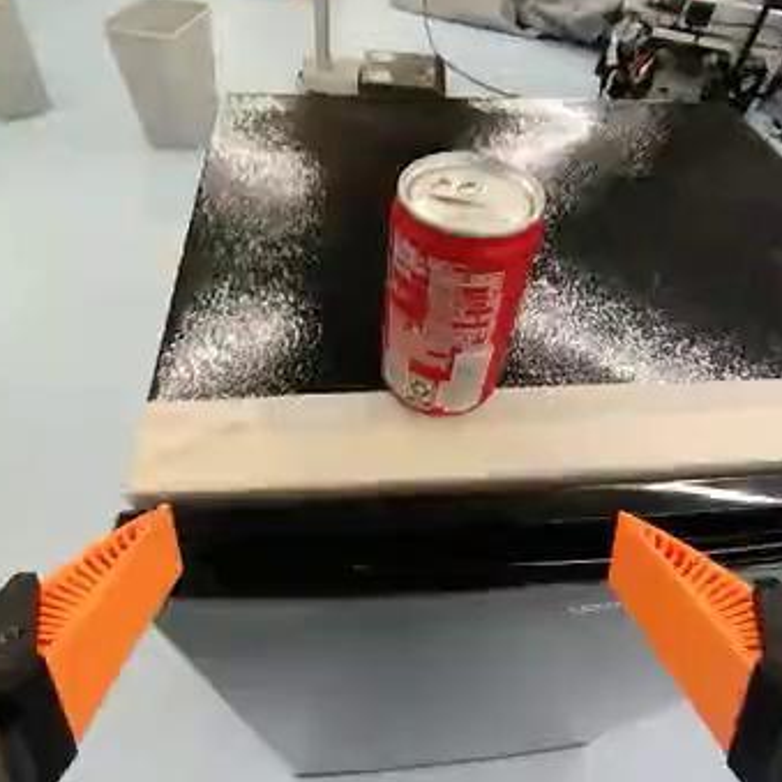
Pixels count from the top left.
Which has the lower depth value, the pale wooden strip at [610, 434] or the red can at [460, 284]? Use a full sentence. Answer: Measured from the camera, the closer of the pale wooden strip at [610, 434] and the red can at [460, 284] is the red can.
